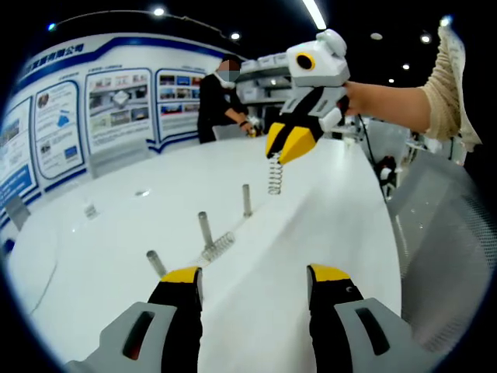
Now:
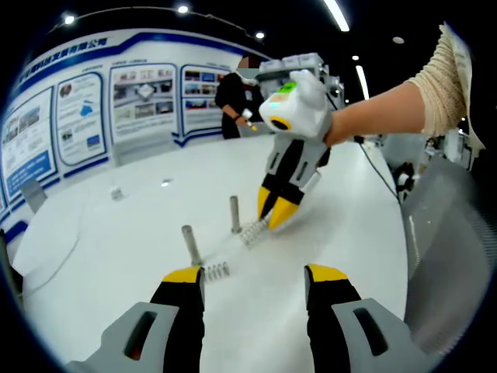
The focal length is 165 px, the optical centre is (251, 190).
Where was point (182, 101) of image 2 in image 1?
[158, 106]
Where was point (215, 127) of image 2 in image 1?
[191, 132]
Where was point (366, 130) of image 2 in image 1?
moved
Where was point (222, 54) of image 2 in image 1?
[197, 57]
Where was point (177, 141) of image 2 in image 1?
[154, 147]
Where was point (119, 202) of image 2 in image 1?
[94, 219]
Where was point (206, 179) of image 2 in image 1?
[181, 189]
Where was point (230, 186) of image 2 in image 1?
[205, 196]
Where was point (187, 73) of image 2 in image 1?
[162, 77]
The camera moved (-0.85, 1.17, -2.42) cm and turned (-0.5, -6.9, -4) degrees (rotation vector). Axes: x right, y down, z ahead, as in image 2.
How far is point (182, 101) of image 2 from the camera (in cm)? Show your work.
Match in image 1: (158, 106)
Lens distortion: too large to triangulate
Depth: about 194.5 cm
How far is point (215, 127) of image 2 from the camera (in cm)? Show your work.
Match in image 1: (191, 132)
Lens distortion: too large to triangulate
Depth: about 249.6 cm
